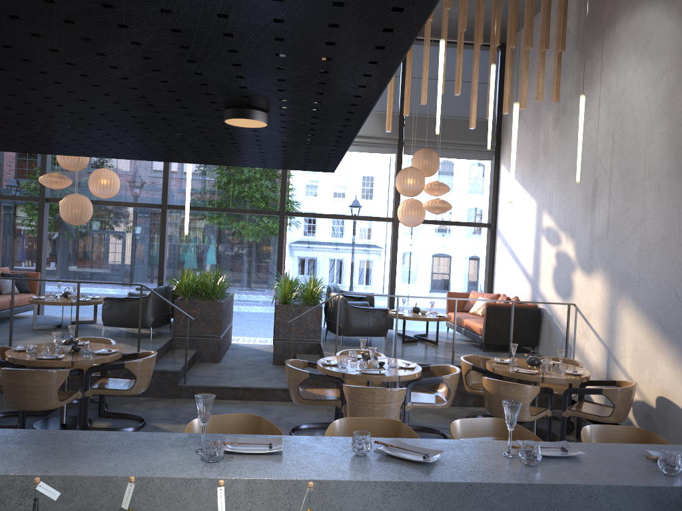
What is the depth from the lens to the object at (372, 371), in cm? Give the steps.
Edges: (359, 371), (385, 371)
True size across the line of sight: about 25.7 cm
Size in the image = 385 - 359 = 26 px
Focal length: about 590 px
Depth = focal length * true size / size in the image = 590 * 25.7 / 26 = 583.2 cm
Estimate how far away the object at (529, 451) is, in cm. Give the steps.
Edges: (529, 440), (529, 465)
True size across the line of sight: about 10.4 cm
Size in the image = 465 - 440 = 25 px
Depth = focal length * true size / size in the image = 590 * 10.4 / 25 = 245.4 cm
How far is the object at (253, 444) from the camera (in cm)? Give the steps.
Edges: (223, 444), (282, 444)
True size across the line of sight: about 24.4 cm
Size in the image = 282 - 223 = 59 px
Depth = focal length * true size / size in the image = 590 * 24.4 / 59 = 244.0 cm
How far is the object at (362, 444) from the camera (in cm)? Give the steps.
Edges: (361, 430), (361, 455)
True size across the line of sight: about 10.4 cm
Size in the image = 455 - 430 = 25 px
Depth = focal length * true size / size in the image = 590 * 10.4 / 25 = 245.4 cm
